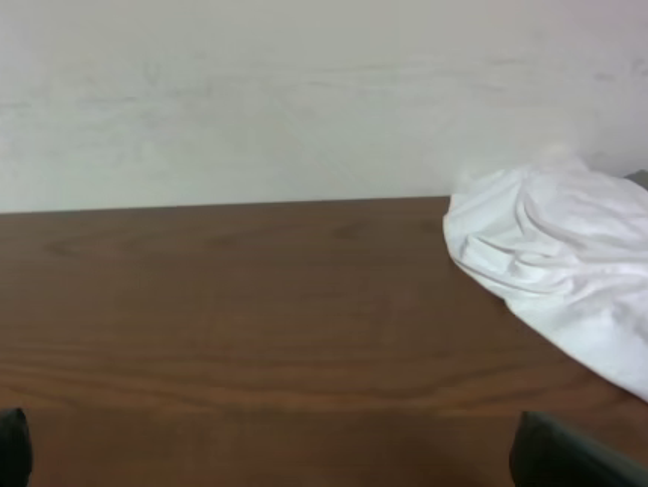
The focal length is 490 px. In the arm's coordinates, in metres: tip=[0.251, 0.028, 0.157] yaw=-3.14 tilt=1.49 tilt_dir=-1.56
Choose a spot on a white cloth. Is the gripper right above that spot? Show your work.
White cloth: pixel (607, 271)
Where the gripper would land: below the image
Error right in the image ≈ 0.245 m
Error up in the image ≈ 0.266 m
Image right, in the arm's axes = (cos(yaw), sin(yaw)) = (cos(-3.14), sin(-3.14)) = (-1.000, -0.002)
Image up, in the arm's axes = (-sin(yaw), cos(yaw)) = (0.002, -1.000)
Move = error right × image right + error up × image up = 0.245 × (-1.000, -0.002) + 0.266 × (0.002, -1.000) = (-0.244, -0.266) m
Goal = tip + move = (0.251, 0.028) + (-0.244, -0.266) = (0.007, -0.238) m
Distance to move = √((-0.244)² + (-0.266)²) = 0.361 m
Lined up (within 0.02 m)? 0.361 ≥ 0.02, so no
